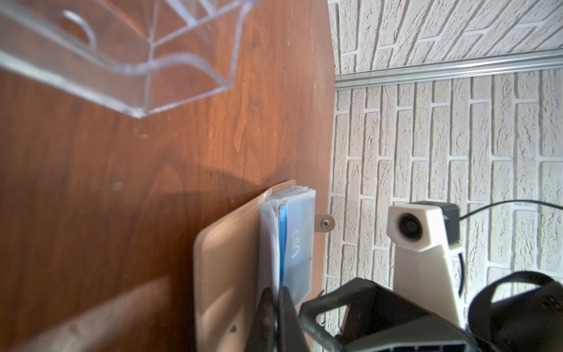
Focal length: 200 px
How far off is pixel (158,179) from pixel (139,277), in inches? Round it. Somewhere around 1 inch.
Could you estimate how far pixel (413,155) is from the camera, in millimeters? Around 605 millimeters.
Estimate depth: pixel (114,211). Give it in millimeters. 55 millimeters from the camera.
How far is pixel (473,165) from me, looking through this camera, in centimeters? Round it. That's 55 centimeters.
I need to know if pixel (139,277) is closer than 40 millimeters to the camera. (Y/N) N
